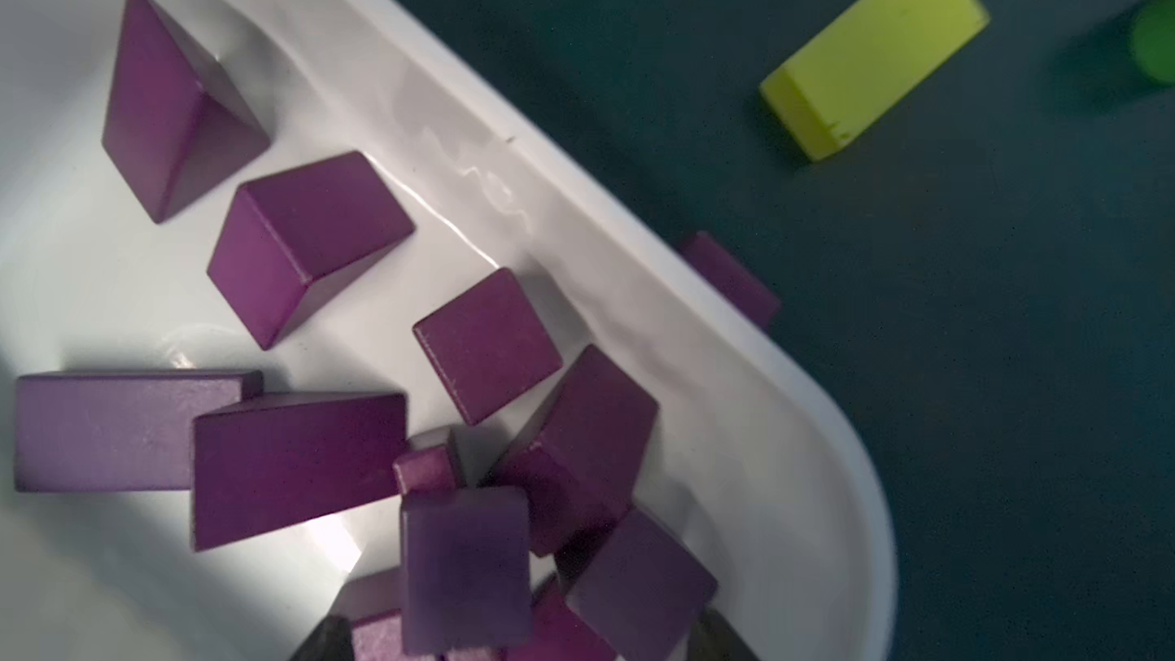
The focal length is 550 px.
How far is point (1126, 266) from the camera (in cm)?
18.5
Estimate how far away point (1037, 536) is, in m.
0.182
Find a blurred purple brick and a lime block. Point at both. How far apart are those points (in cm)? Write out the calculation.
Blurred purple brick: pixel (465, 568), depth ~ 12.6 cm
Lime block: pixel (875, 47), depth ~ 16.6 cm
Difference in the image plane ~ 17.9 cm
Depth difference = 16.6 - 12.6 = 4.0 cm
Distance = sqrt(difference in the image plane**2 + depth difference**2) = sqrt(17.9**2 + 4.0**2) = 18.3 cm
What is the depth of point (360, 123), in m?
0.165
